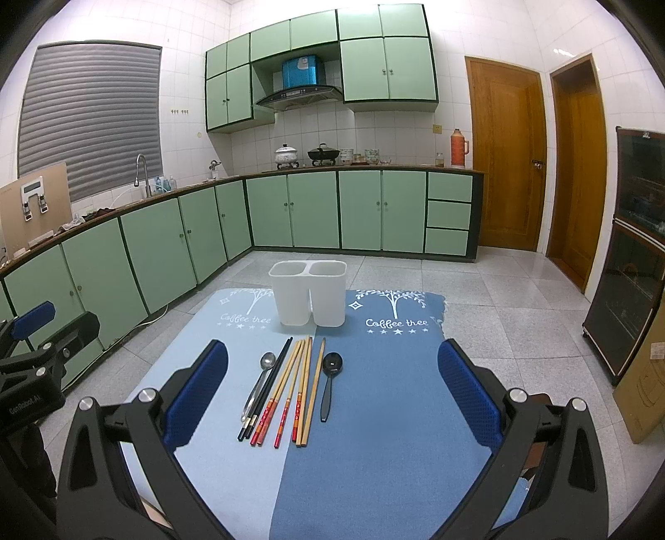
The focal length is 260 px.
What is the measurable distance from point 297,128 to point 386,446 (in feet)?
9.232

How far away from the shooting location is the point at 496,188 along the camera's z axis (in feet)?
6.870

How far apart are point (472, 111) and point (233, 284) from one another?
2.698 meters

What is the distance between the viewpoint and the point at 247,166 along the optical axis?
9.033 ft

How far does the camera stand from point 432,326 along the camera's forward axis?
50.6 cm

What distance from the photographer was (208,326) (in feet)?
1.762

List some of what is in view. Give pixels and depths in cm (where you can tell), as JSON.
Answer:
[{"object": "cardboard box", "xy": [644, 386]}, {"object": "dark cabinet", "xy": [636, 249]}, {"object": "metal spoon", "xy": [261, 380], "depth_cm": 39.6}, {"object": "blue mat", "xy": [374, 416], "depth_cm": 32.4}, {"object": "black spoon", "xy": [329, 380], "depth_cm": 38.8}, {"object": "white two-compartment utensil holder", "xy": [309, 298], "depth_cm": 52.1}]

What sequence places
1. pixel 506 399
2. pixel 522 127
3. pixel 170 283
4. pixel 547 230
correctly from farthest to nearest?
pixel 547 230, pixel 522 127, pixel 170 283, pixel 506 399

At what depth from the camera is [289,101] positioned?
2.051 m

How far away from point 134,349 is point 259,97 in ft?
8.108

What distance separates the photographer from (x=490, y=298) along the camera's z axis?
1475 mm

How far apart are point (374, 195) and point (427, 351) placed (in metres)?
1.751

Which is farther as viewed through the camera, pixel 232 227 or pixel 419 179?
pixel 232 227

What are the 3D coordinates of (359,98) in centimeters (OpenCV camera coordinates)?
(22.1, -143.6, 175.4)

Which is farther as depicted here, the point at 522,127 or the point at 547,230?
the point at 547,230

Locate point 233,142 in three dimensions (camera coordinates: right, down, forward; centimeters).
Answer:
(-121.7, -158.8, 266.8)

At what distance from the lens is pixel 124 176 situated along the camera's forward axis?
1455 mm

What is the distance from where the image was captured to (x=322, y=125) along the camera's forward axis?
233.5 centimetres
